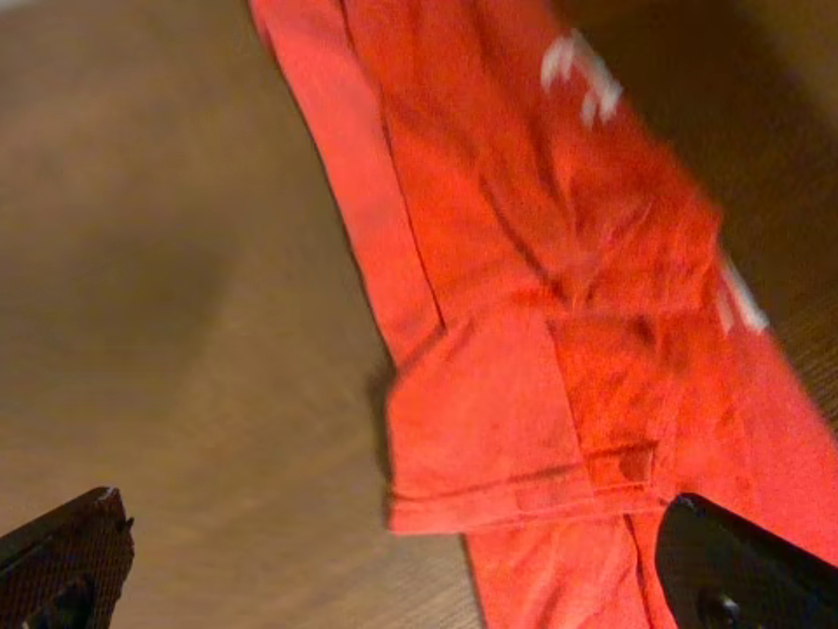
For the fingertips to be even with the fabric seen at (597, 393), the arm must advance 0.155 meters.
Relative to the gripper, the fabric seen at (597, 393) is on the right.
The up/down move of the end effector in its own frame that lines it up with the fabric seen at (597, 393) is 0.074 meters down.
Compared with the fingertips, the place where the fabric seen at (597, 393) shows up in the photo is higher.
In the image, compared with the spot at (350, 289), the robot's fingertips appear lower.
